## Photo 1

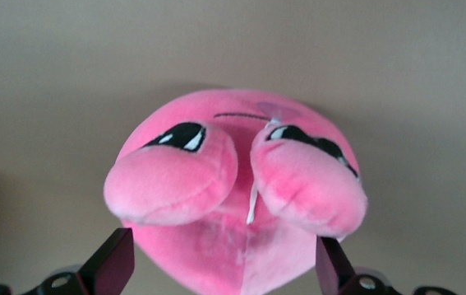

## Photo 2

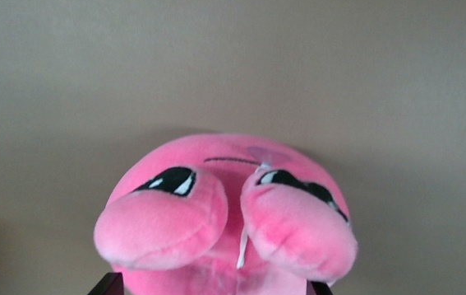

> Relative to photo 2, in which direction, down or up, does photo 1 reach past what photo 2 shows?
down
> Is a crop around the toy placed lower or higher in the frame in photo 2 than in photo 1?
lower
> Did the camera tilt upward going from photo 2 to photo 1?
no
